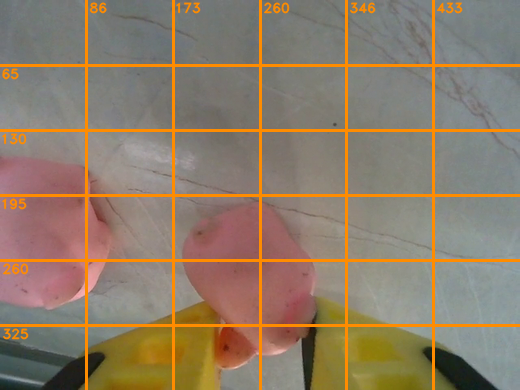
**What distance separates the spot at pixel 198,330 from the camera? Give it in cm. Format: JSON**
{"answer_cm": 7}

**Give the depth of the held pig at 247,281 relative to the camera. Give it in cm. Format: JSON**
{"answer_cm": 8}

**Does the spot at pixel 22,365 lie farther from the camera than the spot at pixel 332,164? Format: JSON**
{"answer": true}

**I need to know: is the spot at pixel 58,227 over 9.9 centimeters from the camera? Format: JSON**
{"answer": false}

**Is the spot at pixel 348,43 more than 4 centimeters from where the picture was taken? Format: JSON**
{"answer": true}

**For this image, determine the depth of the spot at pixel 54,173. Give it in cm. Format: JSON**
{"answer_cm": 8}

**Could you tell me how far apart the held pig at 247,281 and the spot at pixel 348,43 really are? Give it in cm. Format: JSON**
{"answer_cm": 6}

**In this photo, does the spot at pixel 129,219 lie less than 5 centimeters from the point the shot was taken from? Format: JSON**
{"answer": false}

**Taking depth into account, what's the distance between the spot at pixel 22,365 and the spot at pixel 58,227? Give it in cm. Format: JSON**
{"answer_cm": 10}

